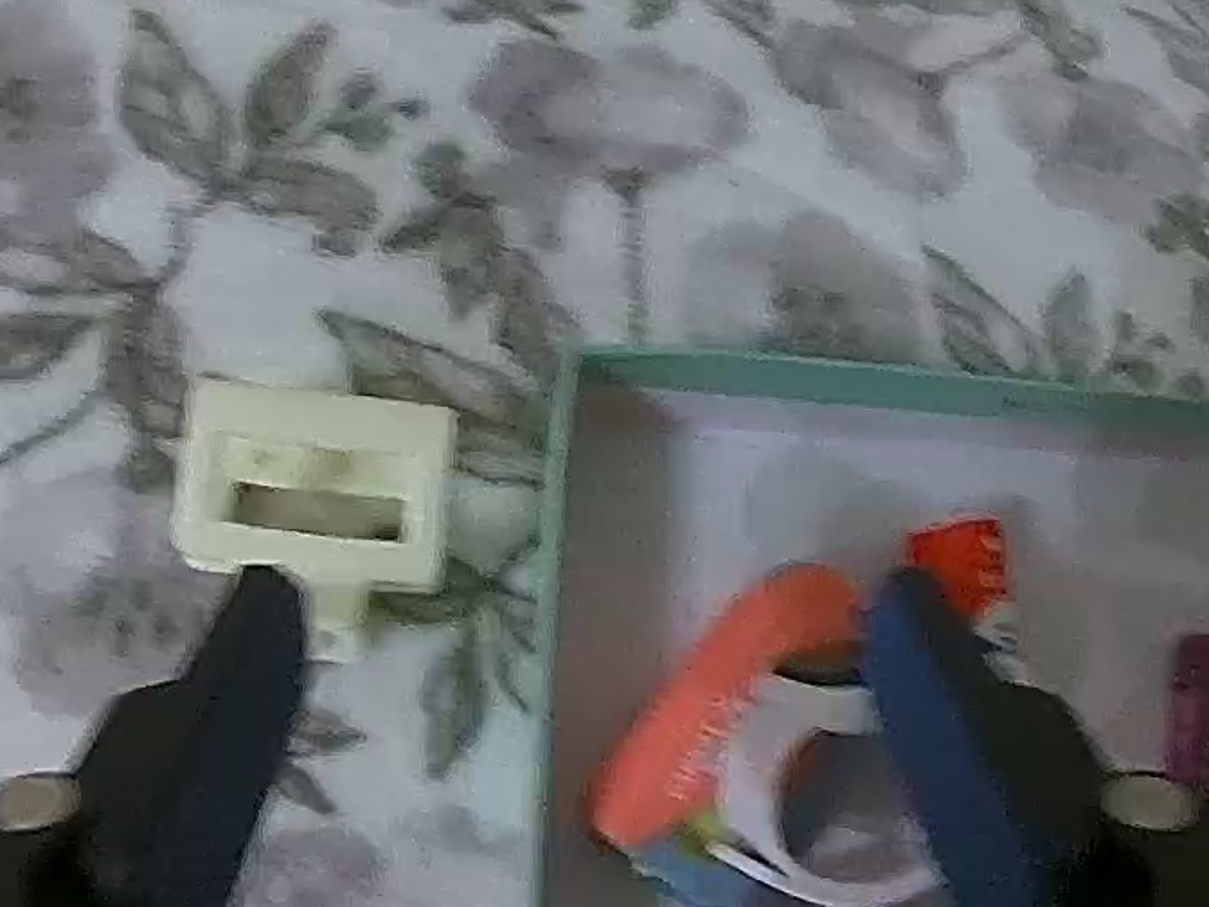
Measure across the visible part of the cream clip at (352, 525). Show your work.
Physical size ~ 5.3 cm
Edges: (175, 507), (449, 535)
Size in the image = sqrt((449 - 175)**2 + (535 - 507)**2) = 275 px
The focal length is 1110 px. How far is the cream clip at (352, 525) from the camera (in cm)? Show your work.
Depth = focal length * physical size / size in the image = 1110 * 5.3 / 275 = 21.4 cm
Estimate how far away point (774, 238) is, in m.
0.278
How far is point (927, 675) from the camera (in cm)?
9.6
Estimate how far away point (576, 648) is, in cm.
22.0
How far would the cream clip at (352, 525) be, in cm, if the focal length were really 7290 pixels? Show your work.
Depth = focal length * physical size / size in the image = 7290 * 5.3 / 275 = 140.5 cm
